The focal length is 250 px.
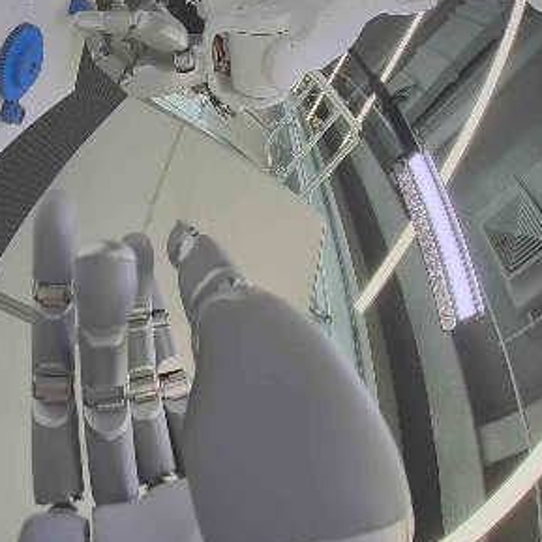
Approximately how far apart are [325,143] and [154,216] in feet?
11.884

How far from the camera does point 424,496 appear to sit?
147.1 cm

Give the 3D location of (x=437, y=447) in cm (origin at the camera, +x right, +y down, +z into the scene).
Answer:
(133.2, 98.7, 154.6)

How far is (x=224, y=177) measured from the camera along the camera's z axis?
1277 mm

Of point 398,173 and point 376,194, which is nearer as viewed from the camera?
point 398,173

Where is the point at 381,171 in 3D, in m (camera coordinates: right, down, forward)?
(1.297, -0.942, 2.821)

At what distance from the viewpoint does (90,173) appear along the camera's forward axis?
1.003m

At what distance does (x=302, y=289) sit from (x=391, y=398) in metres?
1.315

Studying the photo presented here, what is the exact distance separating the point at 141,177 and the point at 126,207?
0.484 ft

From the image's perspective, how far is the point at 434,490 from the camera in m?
1.432

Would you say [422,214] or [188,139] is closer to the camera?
[422,214]

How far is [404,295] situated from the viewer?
2218 millimetres

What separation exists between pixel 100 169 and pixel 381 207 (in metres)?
2.680

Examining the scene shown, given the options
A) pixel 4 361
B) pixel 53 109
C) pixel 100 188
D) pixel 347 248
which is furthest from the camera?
pixel 347 248

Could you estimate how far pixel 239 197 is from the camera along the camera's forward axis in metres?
1.295

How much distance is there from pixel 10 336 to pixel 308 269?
55.31 inches

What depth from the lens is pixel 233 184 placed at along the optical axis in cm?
129.1

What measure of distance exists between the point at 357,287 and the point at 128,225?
207.6 centimetres

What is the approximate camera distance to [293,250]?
1.391m

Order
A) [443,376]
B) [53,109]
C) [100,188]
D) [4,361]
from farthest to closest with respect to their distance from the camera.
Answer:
[443,376] → [100,188] → [4,361] → [53,109]

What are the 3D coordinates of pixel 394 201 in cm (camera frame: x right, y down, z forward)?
(131.6, -61.2, 256.7)

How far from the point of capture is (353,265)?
103.09 inches

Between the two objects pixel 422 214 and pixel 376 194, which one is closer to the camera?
pixel 422 214
